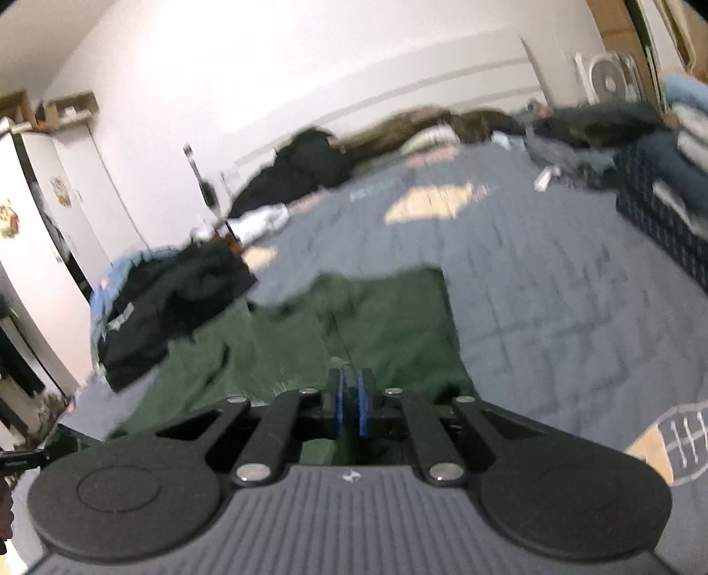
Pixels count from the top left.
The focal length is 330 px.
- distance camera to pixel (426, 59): 50.6 inches.
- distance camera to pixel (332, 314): 15.7 inches.
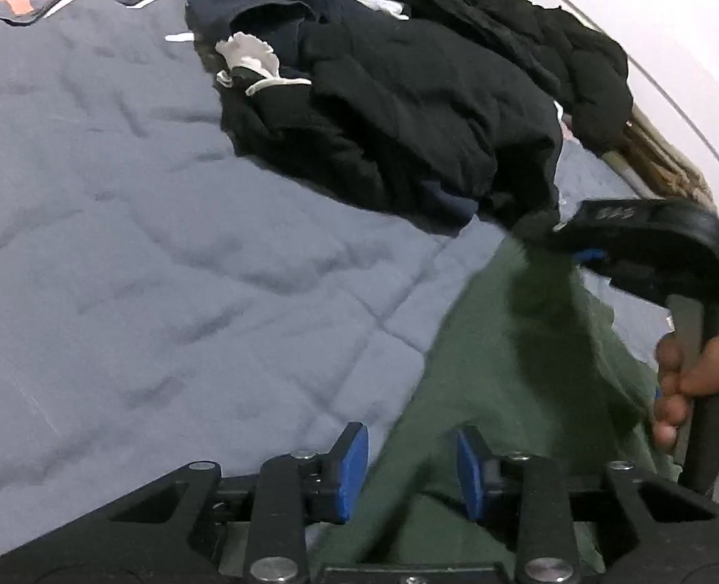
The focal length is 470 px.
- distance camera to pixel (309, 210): 11.0 inches.
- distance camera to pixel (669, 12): 44.4 inches.
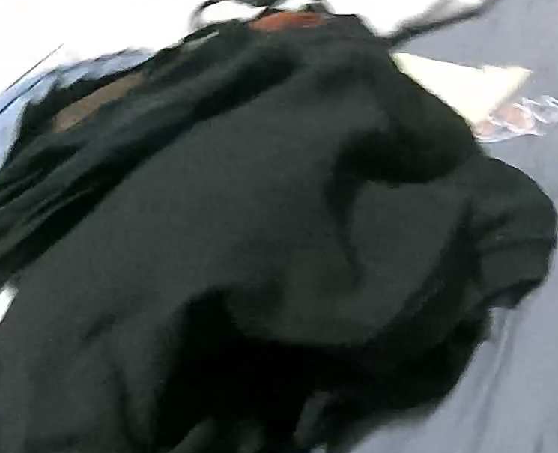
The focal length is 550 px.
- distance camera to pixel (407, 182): 10.4 inches.
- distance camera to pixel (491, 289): 9.7 inches.
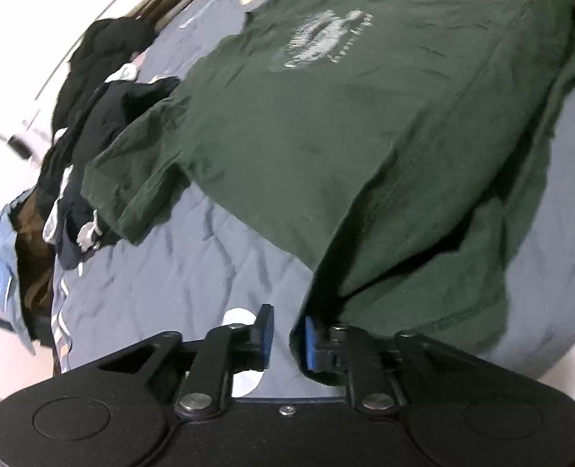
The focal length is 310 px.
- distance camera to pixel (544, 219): 6.2 inches.
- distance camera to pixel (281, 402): 2.4 inches.
